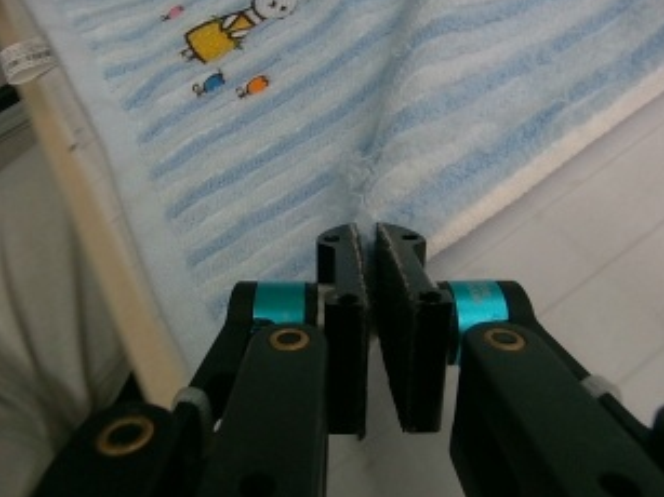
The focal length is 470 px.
I'd like the distance from the camera to the surface at 174,249.
About 13.6 centimeters from the camera.
please estimate depth for the surface at 344,426
Roughly 7.8 centimeters from the viewpoint.
What distance separates the surface at 342,195 from the camera?
Depth: 13.1 centimeters.
Looking at this photo, would you say the surface at 98,139 is nearer to the camera than the surface at 608,312?
no
Is the surface at 238,111 more than 30 centimeters from where the picture was taken?
no
